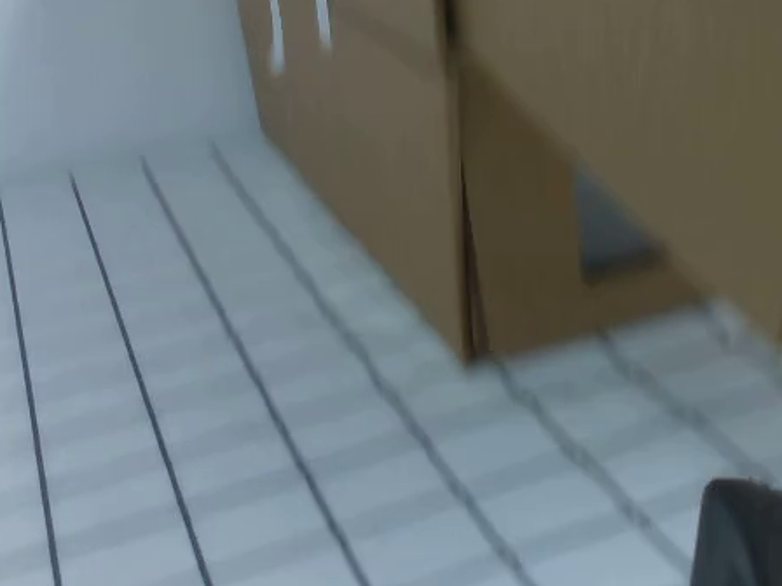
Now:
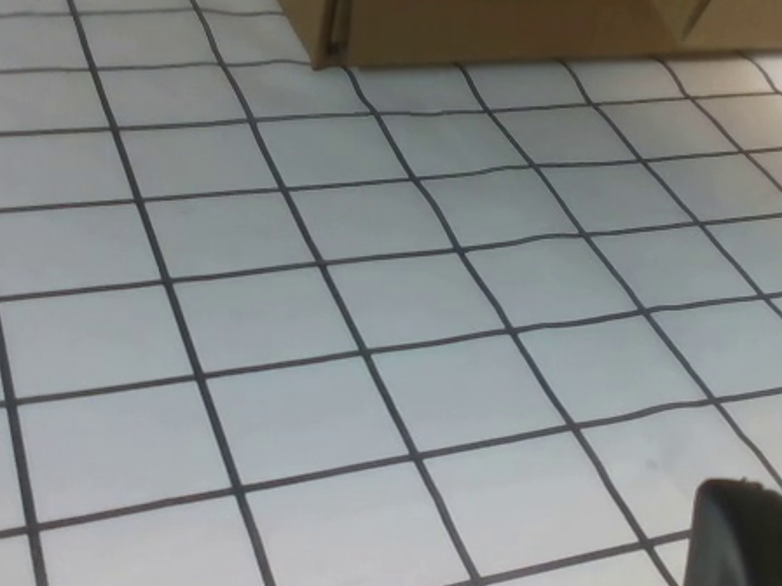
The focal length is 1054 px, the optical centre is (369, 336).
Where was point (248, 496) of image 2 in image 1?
out of view
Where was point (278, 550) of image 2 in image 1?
out of view
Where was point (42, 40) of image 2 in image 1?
[238, 410]
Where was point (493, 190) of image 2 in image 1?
[653, 449]
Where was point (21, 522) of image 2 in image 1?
out of view
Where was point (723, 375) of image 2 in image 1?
out of view
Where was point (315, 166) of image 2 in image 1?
[486, 466]
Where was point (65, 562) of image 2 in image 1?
out of view
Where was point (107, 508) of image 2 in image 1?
out of view
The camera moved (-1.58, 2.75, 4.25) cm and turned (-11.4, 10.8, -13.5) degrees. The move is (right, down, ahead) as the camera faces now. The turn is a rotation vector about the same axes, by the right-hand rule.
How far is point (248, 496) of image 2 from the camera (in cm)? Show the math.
Same point in image 1: out of view, so can't triangulate
Depth ≈ 25.5 cm
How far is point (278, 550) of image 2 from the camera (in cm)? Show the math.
Same point in image 1: out of view, so can't triangulate
Depth ≈ 24.5 cm
